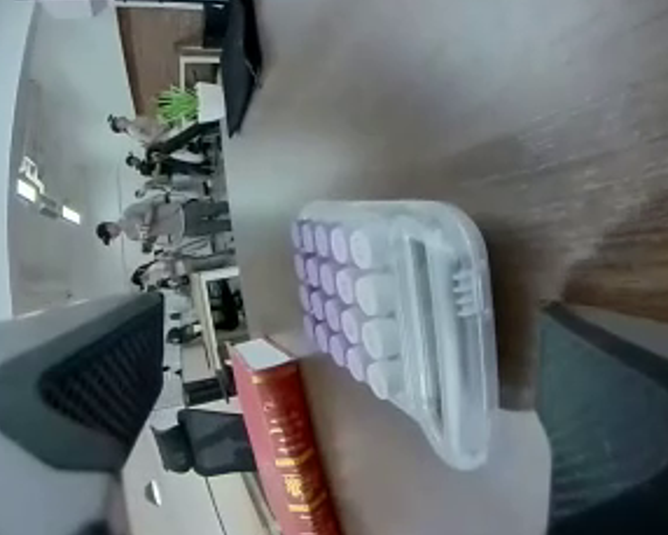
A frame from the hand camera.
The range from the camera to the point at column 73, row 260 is 5.892 meters.
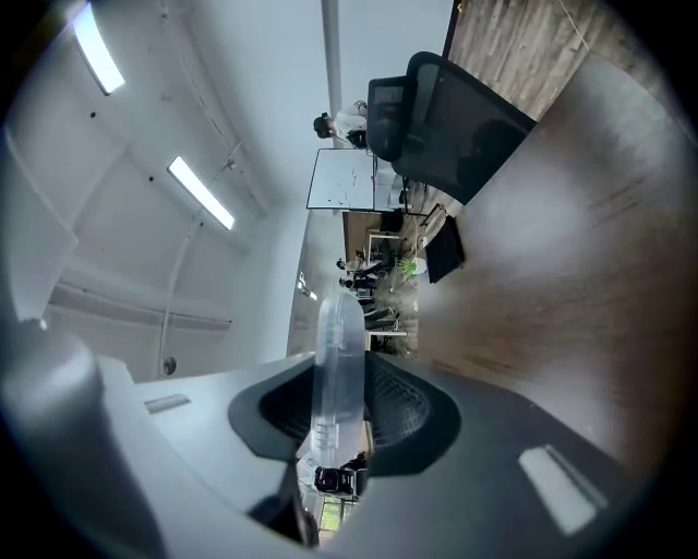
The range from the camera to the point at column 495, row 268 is 0.275 meters.
